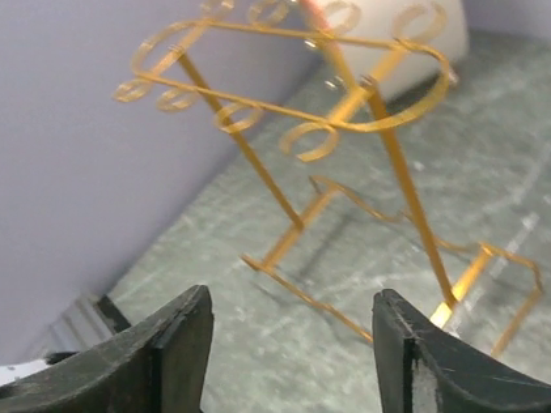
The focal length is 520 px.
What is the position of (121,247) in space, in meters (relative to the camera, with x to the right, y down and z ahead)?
(-0.262, 0.071, 0.894)

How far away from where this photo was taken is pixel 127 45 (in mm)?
780

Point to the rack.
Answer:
(302,122)

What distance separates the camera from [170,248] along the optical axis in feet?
2.80

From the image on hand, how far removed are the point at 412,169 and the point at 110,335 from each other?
20.26 inches

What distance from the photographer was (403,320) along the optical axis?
0.11 m

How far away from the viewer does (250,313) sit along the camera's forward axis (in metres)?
0.69

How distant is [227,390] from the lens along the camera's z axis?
0.64 meters

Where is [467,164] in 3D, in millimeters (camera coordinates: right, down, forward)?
(256, -56, 671)

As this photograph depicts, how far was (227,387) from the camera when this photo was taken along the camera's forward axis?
0.64 m

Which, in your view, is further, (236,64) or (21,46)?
(236,64)

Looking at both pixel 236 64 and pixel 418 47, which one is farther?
pixel 236 64

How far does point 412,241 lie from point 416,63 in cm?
24.8

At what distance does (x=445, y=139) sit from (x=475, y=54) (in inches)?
6.92

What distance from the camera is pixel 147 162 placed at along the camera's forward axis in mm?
867

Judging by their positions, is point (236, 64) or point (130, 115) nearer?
point (130, 115)

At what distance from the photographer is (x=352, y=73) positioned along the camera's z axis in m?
0.67

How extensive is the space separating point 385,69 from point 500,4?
0.54 metres
